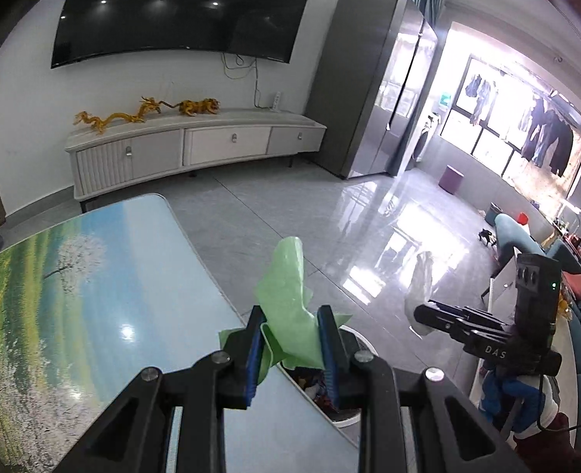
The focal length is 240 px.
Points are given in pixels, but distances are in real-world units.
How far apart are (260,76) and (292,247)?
1775mm

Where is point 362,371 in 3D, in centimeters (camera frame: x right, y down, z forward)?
(2.4, 4.5, 6.8)

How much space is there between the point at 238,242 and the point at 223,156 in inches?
25.08

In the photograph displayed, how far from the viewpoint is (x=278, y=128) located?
1524 millimetres

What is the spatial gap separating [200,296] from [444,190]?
384.2cm

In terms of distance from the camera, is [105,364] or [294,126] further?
[294,126]

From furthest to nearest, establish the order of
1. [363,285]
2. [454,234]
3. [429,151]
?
[429,151], [454,234], [363,285]

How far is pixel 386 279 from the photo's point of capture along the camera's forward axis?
111.0cm

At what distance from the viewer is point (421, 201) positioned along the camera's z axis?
2234 mm

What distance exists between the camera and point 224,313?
0.875ft

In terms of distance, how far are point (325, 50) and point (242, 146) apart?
1216 mm

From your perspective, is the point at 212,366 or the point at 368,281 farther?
the point at 368,281

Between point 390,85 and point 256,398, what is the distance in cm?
205.5

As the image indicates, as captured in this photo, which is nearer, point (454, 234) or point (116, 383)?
point (116, 383)

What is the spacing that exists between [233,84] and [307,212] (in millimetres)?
1026

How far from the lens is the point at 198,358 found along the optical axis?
215mm

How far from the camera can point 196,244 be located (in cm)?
98.6

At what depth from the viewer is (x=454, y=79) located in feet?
8.094

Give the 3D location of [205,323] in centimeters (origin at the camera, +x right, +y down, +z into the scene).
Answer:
(-9.8, 9.9, 25.0)

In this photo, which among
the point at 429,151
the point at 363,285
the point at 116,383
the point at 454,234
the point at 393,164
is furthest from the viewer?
the point at 429,151

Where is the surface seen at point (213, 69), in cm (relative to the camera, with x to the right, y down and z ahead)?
(-48.6, -106.5, 117.8)

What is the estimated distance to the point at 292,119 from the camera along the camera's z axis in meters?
1.638

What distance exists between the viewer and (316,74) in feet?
5.710
